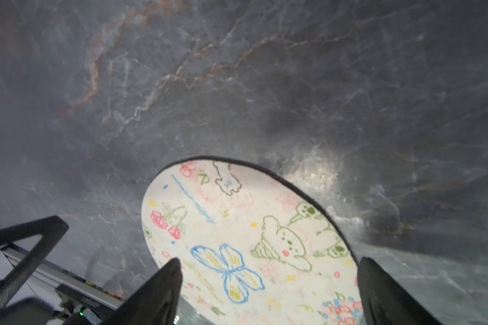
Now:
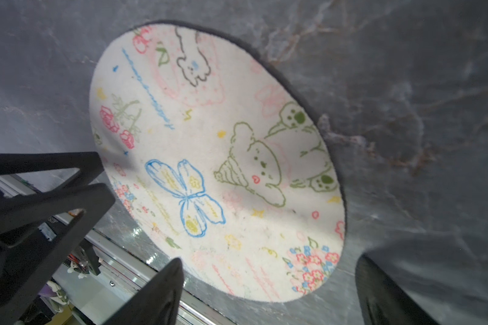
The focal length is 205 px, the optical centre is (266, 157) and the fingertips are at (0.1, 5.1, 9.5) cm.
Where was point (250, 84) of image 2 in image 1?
[271, 192]
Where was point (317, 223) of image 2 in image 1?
[340, 281]
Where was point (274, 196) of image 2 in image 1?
[302, 264]
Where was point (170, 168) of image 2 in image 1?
[213, 250]
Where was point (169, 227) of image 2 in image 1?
[214, 298]
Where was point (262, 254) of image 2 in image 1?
[300, 311]
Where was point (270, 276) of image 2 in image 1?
out of view
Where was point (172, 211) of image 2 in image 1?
[216, 284]
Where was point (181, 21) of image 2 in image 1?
[217, 156]
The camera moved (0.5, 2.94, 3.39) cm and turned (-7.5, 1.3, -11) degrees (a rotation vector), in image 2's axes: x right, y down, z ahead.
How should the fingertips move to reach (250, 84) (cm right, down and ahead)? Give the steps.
Same point in image 1: (271, 192)
Lens distortion: small, but non-square pixels can throw off triangulation
Depth: about 8.1 cm
Right of the camera: about -0.7 cm
Down from the camera: about -2.7 cm
From the fingertips = (right, down, depth) - fingertips = (-0.7, -2.7, 8.1) - (0.1, 5.1, 9.5) = (-0.8, -7.8, -1.4) cm
Would the fingertips close on that exact spot? no
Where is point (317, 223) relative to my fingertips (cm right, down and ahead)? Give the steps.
Same point in image 1: (340, 281)
Lens distortion: small, but non-square pixels can throw off triangulation
Depth: about 9.4 cm
Right of the camera = (x - centre x) * depth / focal length = (317 - 266) * 9.4 / 205 = 2.3 cm
Down from the camera = (y - centre y) * depth / focal length = (223 - 157) * 9.4 / 205 = 3.0 cm
From the fingertips = (right, down, depth) - fingertips = (2.3, 3.0, 9.4) - (0.1, 5.1, 9.5) = (2.2, -2.1, -0.1) cm
Would the fingertips close on that exact spot? no
